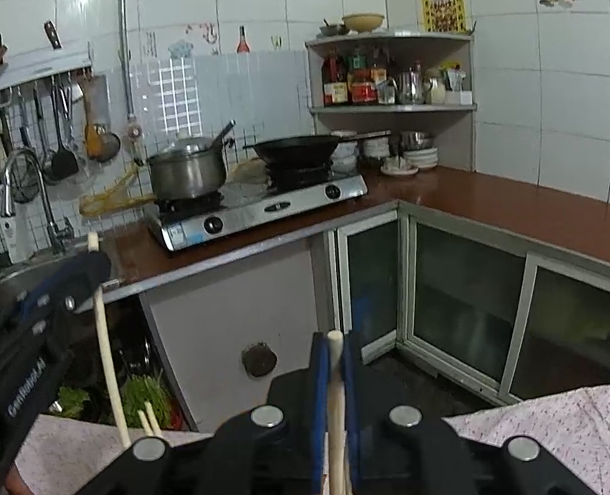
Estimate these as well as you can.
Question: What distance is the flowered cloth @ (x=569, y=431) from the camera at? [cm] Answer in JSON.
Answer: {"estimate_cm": 37.0}

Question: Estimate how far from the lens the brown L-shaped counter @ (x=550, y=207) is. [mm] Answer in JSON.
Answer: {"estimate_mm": 1134}

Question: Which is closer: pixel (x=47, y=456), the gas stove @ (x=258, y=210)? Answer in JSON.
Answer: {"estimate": "pixel (x=47, y=456)"}

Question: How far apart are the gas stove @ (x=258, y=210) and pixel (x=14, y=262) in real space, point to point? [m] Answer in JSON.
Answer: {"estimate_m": 0.955}

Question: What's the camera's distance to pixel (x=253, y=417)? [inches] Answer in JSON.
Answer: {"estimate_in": 3.1}

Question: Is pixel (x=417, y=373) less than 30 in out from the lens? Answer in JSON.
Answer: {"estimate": false}

